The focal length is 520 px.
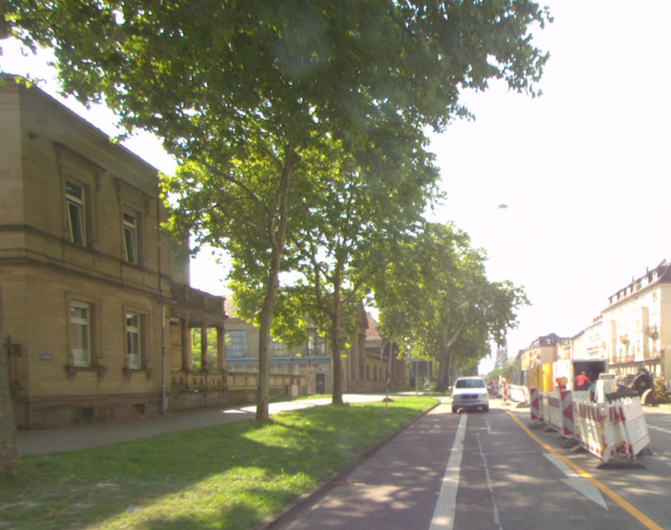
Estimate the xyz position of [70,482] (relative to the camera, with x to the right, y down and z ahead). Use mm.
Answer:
(-3780, 3229, 8292)

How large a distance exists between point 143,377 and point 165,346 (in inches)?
73.2

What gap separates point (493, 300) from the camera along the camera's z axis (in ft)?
177

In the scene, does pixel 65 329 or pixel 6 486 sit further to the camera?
pixel 65 329

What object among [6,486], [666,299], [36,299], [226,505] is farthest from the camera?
[666,299]

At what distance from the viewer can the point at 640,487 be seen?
246 inches

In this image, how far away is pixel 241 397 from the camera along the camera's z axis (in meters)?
29.4

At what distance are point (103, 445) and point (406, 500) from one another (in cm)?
905

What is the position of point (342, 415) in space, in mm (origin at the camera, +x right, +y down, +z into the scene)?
(291, 6045, 21021)

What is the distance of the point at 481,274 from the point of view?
2568 inches

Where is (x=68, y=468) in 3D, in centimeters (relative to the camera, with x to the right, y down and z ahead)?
(-433, 347, 949)

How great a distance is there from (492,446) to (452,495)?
576 cm

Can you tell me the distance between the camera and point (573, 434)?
10127 mm

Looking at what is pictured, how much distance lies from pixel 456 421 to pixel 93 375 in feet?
40.8

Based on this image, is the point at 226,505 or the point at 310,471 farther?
the point at 310,471

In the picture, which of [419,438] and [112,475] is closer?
[112,475]

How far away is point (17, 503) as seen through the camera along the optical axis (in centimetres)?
704

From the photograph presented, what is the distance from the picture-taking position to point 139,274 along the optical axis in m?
22.0

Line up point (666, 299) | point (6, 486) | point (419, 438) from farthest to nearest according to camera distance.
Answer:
point (666, 299) > point (419, 438) > point (6, 486)

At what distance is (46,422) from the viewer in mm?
16732

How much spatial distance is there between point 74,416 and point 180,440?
6003mm

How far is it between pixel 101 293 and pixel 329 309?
11753 millimetres

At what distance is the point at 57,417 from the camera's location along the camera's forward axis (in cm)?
1721
